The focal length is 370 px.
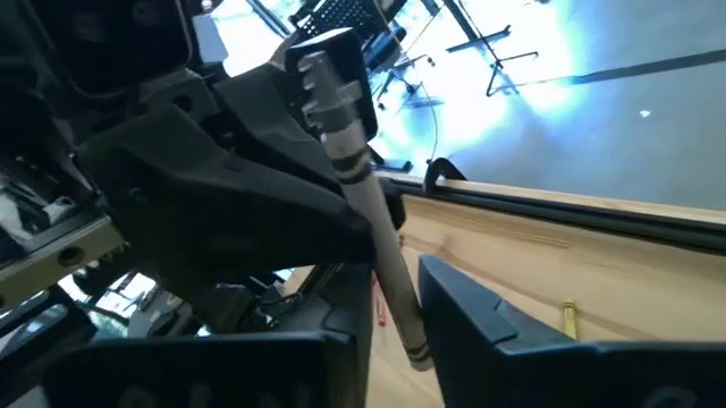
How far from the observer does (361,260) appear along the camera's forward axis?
0.305 feet

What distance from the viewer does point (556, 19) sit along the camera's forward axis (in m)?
2.455

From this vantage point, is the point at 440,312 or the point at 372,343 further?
the point at 372,343

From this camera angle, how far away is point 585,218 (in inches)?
15.98

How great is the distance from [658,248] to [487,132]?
1982 mm

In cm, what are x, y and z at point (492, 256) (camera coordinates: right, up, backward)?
(15.9, -6.8, -47.6)

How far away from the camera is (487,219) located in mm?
524

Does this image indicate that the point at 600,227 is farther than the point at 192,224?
Yes

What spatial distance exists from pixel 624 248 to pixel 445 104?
2604mm

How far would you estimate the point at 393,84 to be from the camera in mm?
3711

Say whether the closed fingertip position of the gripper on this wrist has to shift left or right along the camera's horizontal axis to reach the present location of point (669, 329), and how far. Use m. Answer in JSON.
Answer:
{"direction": "right", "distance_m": 0.237}

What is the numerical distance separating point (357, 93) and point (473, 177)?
1943 millimetres

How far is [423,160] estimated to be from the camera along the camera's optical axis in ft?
8.271

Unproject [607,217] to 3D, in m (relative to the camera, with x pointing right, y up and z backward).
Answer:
(0.253, -0.014, -0.390)

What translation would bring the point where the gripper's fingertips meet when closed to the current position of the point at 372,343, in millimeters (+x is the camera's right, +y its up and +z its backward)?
(-6, -181, -418)

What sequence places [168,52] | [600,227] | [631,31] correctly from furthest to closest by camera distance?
[631,31], [600,227], [168,52]

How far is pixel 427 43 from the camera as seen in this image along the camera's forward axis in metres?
3.660

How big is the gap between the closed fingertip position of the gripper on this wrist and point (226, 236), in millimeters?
54

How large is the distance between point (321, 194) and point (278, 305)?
668mm

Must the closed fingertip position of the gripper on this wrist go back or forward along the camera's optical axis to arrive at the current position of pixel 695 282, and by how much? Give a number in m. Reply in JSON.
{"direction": "forward", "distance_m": 0.199}

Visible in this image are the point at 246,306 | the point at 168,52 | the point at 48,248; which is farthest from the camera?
the point at 246,306

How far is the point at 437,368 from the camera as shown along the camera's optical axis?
8.8 centimetres

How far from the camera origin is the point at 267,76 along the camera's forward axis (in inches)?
5.15

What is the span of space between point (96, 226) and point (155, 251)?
0.020m

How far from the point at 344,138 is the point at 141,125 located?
67mm

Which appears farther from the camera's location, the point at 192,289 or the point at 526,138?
the point at 526,138

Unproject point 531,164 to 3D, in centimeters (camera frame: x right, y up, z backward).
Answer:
(78.4, 19.1, -178.4)
